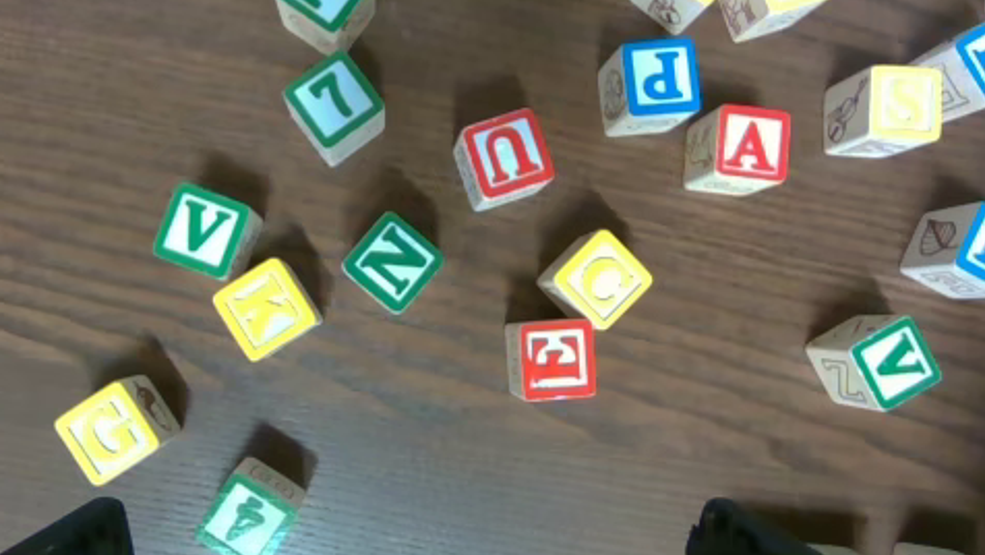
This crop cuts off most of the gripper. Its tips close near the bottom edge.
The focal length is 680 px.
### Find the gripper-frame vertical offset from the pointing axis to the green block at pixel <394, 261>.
down: 0.03 m

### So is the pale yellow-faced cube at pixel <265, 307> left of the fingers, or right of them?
left

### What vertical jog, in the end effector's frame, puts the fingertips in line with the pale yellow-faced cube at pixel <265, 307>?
down: 0.04 m

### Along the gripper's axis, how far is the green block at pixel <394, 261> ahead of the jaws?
approx. 0.17 m

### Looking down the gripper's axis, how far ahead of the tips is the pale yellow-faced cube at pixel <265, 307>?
approx. 0.16 m

